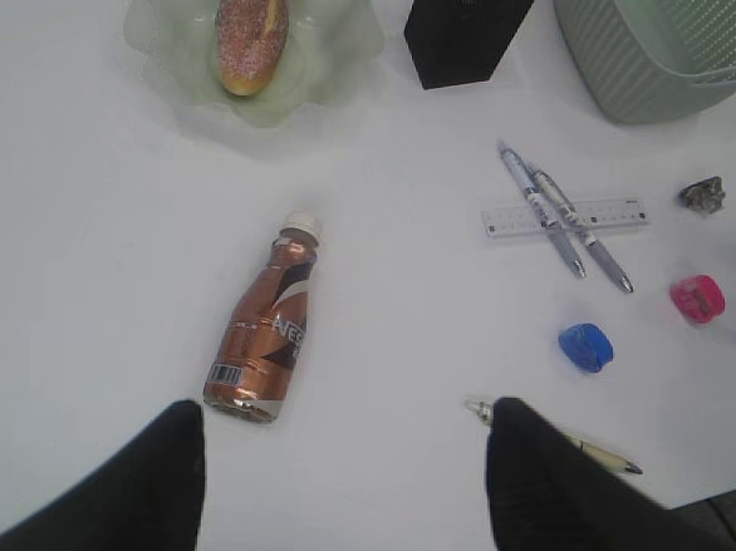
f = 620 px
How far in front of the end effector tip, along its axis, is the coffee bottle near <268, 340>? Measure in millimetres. 292 mm
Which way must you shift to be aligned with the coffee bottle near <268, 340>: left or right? Left
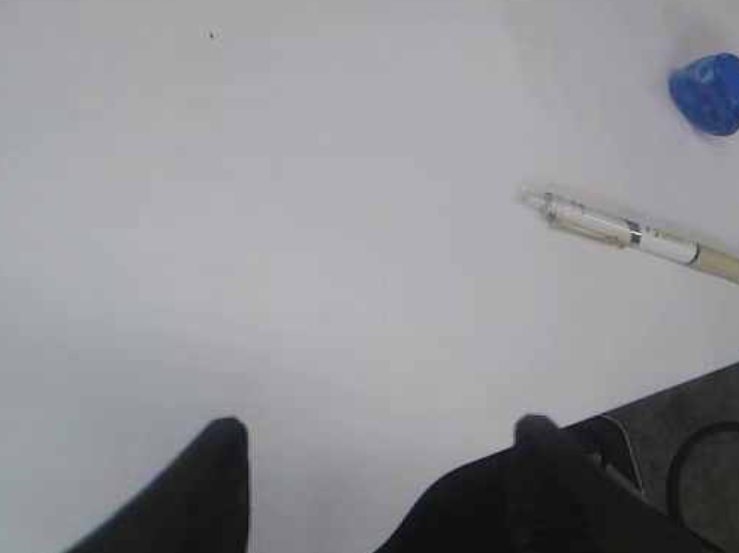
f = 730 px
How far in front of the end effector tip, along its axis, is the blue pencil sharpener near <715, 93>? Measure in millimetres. 276 mm
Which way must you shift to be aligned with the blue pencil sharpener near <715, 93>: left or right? Right
